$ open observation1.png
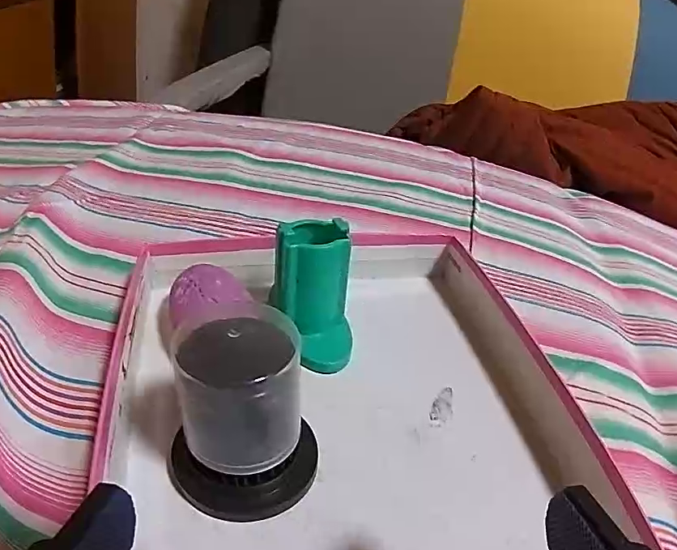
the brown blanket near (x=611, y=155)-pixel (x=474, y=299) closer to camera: pixel (x=474, y=299)
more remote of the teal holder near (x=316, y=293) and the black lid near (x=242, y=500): the teal holder
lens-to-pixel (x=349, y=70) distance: 99.1 cm
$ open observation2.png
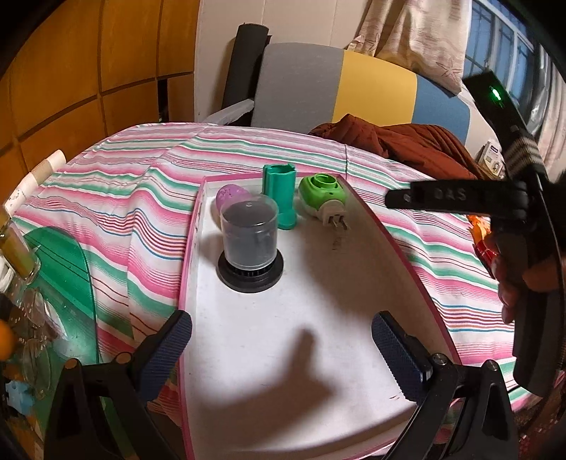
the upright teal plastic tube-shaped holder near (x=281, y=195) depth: 23.0 cm
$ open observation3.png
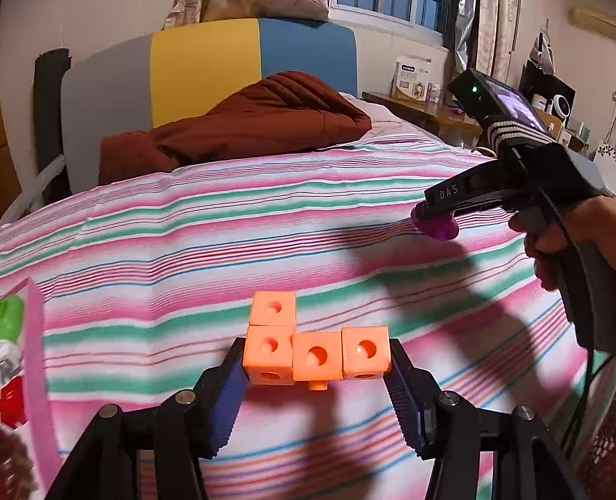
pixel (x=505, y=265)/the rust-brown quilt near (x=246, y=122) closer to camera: pixel (x=505, y=265)
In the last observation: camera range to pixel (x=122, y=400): 12.8 cm
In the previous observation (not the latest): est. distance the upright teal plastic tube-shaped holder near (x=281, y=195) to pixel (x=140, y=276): 16.5 cm
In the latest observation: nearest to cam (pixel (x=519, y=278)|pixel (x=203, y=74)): pixel (x=519, y=278)
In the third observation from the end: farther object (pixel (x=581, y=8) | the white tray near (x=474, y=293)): pixel (x=581, y=8)
